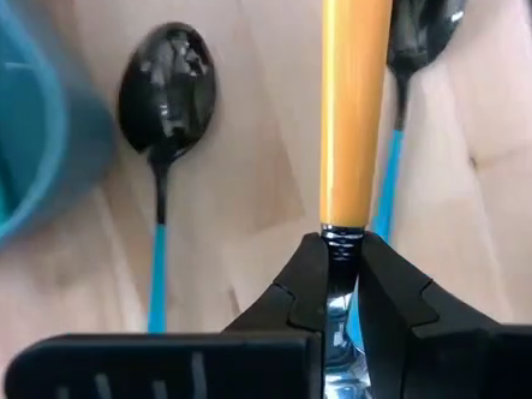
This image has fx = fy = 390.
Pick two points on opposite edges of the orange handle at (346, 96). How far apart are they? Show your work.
True size: about 1.4 cm
Endpoints: (322, 96), (380, 96)
Size in pixels = 380 - 322 = 58 px
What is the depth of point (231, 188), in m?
0.18
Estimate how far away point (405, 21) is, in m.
0.18
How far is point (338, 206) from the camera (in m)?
0.09
